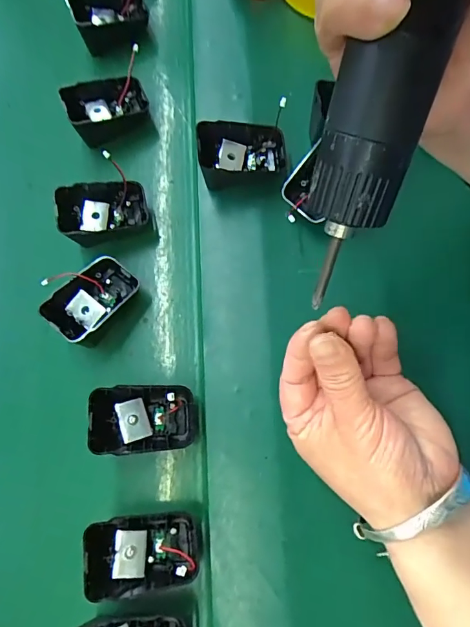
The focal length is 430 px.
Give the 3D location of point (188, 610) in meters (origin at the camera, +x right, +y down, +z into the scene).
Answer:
(-0.032, 0.205, 0.297)

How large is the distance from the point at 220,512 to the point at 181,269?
18.5cm

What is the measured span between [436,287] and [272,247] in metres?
0.13

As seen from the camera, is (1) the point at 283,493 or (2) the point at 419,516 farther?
(1) the point at 283,493

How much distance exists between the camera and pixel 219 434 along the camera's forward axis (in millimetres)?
304

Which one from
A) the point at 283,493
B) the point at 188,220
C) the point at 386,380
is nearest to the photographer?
the point at 386,380

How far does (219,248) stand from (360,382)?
183 millimetres

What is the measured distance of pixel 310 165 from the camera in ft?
1.11

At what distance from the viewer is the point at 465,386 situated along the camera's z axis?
0.33 meters

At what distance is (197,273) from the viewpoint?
0.35 meters

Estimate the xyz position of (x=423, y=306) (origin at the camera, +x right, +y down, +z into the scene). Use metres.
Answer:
(0.148, -0.005, 0.338)

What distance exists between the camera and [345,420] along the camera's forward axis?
20.6 centimetres

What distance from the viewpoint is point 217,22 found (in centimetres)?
39.7

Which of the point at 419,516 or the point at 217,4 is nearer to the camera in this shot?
the point at 419,516

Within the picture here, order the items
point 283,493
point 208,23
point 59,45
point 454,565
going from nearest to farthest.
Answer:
point 454,565 → point 283,493 → point 208,23 → point 59,45

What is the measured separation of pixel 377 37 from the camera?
13.4 centimetres

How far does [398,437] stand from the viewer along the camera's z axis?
0.663ft

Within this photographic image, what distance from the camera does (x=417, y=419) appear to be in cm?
22.3

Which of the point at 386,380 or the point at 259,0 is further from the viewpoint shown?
the point at 259,0

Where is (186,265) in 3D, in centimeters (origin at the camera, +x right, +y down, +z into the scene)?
(-4.0, -3.9, 35.4)

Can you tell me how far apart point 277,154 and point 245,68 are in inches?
3.83

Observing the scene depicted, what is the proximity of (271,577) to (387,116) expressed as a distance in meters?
0.27

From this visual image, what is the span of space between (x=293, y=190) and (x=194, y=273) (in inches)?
4.00
